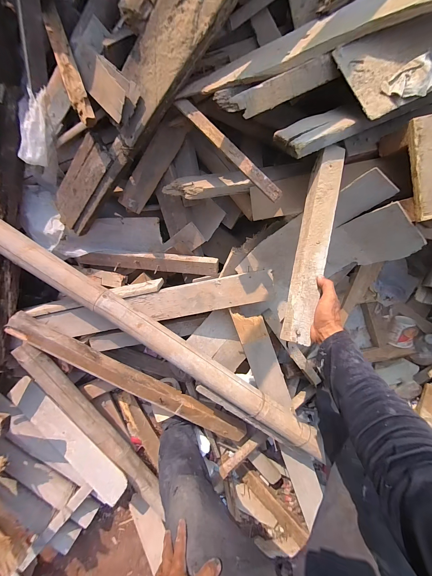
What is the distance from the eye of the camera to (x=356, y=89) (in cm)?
45.6

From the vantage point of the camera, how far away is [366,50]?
0.459 m

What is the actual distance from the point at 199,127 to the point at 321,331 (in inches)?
21.71

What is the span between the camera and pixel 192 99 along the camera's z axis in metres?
0.626

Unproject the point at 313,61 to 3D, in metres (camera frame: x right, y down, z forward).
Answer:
(0.195, -0.453, 0.470)

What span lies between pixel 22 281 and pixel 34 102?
0.560m

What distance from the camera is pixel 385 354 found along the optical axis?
1.024 meters

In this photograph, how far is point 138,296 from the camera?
78.8 cm

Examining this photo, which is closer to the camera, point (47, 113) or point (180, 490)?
point (180, 490)

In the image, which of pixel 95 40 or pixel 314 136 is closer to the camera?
pixel 314 136

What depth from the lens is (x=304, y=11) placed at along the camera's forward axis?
1.679 ft

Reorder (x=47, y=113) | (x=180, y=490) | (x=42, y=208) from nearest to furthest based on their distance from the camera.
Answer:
(x=180, y=490), (x=47, y=113), (x=42, y=208)

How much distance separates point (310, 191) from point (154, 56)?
0.476m

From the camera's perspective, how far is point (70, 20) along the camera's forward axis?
733 millimetres

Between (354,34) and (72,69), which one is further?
(72,69)

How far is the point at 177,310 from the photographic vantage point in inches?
31.22

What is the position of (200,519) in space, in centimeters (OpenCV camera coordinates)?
(-3.5, 52.3, 53.1)

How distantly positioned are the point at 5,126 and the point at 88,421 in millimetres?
1025

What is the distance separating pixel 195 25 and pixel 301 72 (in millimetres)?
242

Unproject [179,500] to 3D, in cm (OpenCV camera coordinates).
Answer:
(-8.6, 50.9, 56.4)

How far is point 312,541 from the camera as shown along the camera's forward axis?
46.4cm

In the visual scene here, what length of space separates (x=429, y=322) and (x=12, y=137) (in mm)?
1795

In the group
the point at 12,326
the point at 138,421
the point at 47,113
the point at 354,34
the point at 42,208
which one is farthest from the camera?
the point at 138,421
